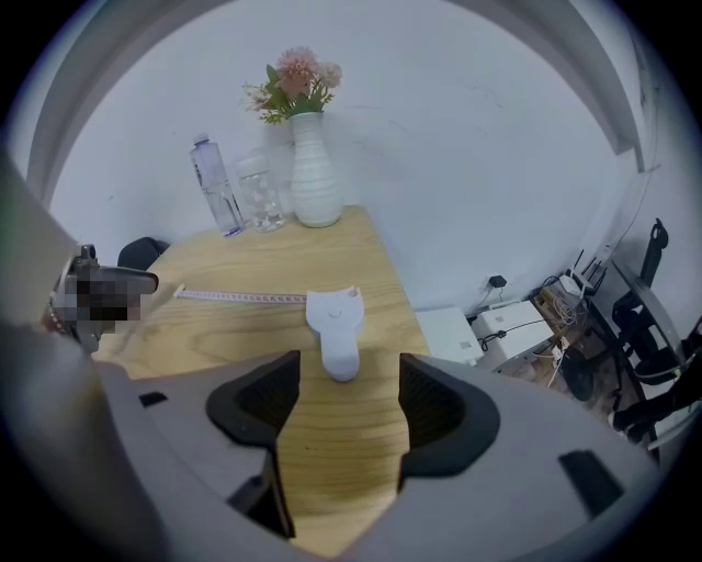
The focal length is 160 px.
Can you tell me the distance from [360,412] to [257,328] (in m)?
0.131

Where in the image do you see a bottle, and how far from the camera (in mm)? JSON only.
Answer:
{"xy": [218, 186], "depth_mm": 264}

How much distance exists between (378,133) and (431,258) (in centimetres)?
41.1

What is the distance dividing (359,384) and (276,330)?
3.84 inches

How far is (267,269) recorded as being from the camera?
9.23 inches

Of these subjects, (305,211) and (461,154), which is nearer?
(305,211)

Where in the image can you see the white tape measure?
(332, 322)

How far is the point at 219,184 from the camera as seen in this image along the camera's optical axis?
265 mm

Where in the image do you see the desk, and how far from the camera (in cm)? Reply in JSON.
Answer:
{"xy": [208, 336], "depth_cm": 15.2}

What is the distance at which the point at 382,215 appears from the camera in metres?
0.429

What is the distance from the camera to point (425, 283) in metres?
0.612

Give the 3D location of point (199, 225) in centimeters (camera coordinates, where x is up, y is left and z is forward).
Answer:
(14.9, 45.0, 37.9)

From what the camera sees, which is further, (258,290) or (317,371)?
(258,290)

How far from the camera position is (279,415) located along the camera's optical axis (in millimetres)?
64

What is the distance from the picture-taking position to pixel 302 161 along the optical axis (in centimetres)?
24.6

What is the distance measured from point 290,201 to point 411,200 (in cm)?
31.7

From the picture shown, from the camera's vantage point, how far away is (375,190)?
38.5cm

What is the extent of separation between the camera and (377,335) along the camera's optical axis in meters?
0.152

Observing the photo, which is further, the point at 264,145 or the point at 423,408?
the point at 264,145

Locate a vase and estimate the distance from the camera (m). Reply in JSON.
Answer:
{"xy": [309, 177], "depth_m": 0.256}

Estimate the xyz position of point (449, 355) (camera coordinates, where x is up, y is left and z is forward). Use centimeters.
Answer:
(-31.7, -39.3, 57.0)
